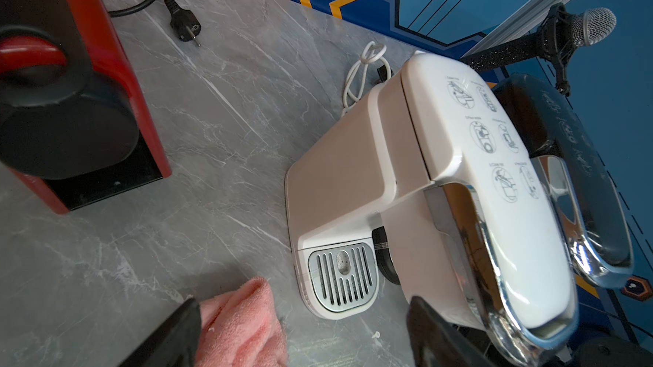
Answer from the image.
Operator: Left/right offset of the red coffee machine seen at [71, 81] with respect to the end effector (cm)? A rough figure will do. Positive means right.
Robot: -10
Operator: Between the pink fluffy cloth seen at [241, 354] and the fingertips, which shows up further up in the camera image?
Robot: the fingertips
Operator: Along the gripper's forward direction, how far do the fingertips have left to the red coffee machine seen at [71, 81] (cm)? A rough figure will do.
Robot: 5
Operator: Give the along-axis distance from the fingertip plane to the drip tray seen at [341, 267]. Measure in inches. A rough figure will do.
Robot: 7
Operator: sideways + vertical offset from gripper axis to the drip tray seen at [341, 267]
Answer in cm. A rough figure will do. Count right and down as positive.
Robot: +5, +17
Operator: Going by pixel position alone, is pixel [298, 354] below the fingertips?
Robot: yes
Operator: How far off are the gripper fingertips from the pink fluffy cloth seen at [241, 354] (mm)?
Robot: 174
